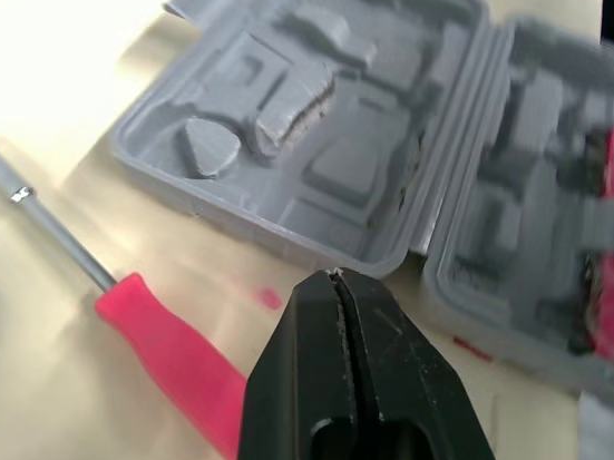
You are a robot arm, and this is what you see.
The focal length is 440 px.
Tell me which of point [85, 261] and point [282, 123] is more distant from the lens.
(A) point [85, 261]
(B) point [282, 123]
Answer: B
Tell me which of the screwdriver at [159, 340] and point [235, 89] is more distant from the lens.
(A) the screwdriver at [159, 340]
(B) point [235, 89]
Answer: B
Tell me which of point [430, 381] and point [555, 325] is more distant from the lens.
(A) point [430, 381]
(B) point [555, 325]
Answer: B
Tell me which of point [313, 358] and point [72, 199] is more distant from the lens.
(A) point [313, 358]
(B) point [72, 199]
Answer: B
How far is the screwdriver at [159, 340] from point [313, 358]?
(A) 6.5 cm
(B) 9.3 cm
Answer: B
